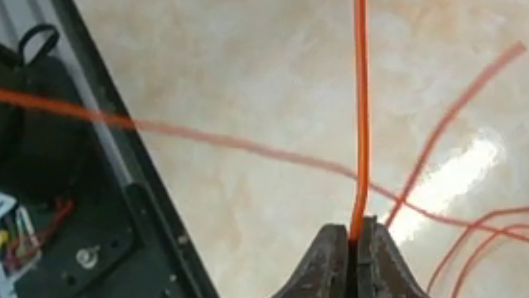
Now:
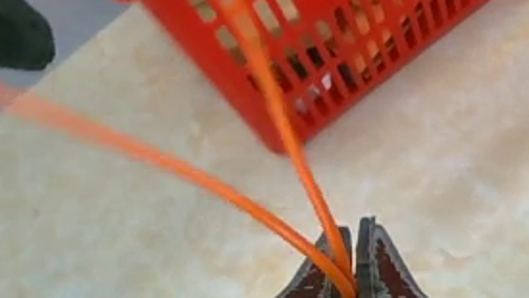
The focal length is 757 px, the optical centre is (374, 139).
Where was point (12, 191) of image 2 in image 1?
out of view
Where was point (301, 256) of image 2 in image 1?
out of view
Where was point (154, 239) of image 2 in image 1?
out of view
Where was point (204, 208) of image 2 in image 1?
out of view
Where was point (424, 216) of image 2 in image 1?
out of view
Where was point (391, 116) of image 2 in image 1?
out of view
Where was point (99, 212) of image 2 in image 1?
out of view
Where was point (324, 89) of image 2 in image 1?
out of view
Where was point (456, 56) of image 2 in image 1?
out of view
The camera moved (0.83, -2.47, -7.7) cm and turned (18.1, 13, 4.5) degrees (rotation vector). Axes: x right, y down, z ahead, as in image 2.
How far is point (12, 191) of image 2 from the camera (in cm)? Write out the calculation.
Same point in image 1: out of view, so can't triangulate
Depth by eye ≈ 66.3 cm
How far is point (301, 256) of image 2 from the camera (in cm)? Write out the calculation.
Same point in image 1: out of view, so can't triangulate
Depth by eye ≈ 54.5 cm
